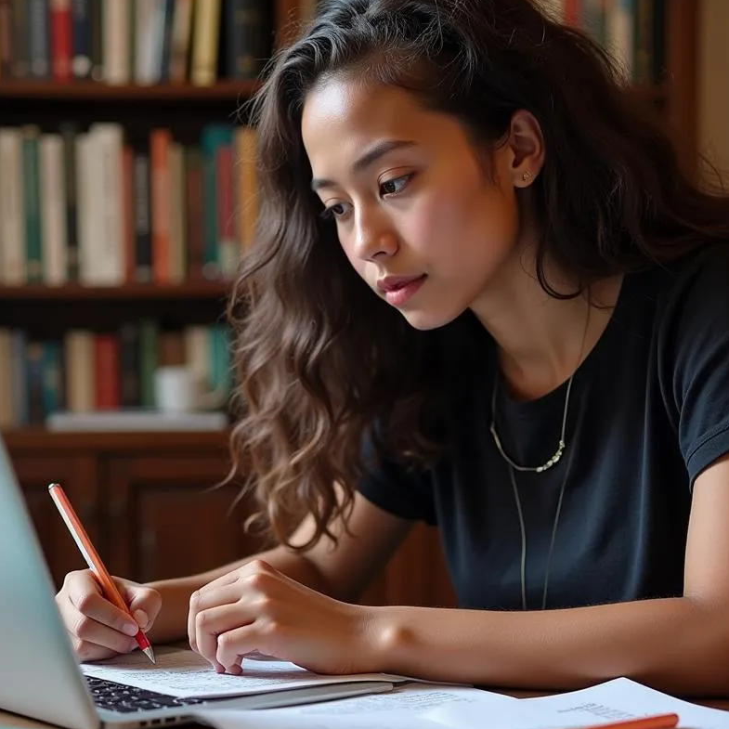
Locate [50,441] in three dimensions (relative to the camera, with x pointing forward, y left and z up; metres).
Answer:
(2.48, 0.62, -0.15)

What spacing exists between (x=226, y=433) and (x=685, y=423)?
144 centimetres

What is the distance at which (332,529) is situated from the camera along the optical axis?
1509 millimetres

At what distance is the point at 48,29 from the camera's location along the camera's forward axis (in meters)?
2.59

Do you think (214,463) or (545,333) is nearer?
(545,333)

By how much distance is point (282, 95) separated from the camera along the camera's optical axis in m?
1.44

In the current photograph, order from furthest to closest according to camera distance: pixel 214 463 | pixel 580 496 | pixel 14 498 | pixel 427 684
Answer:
pixel 214 463 → pixel 580 496 → pixel 427 684 → pixel 14 498

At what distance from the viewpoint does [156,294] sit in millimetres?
2615

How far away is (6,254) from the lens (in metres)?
2.60

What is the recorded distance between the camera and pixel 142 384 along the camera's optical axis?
2.72 m

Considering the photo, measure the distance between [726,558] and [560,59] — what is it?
0.60 m

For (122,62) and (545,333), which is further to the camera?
(122,62)

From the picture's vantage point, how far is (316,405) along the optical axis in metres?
1.52

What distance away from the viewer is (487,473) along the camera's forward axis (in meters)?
1.48

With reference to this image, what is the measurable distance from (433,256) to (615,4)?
1579 millimetres

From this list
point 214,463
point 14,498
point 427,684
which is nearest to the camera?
point 14,498

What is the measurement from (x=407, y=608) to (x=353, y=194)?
46 centimetres

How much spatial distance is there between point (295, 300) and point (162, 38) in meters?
1.26

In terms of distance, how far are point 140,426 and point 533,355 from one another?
127 centimetres

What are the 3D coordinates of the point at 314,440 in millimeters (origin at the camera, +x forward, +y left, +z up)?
(1500, 60, -91)

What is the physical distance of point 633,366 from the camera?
1336 mm

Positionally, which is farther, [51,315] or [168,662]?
[51,315]

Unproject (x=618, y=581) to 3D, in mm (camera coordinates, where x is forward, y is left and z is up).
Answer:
(1314, -265, -227)
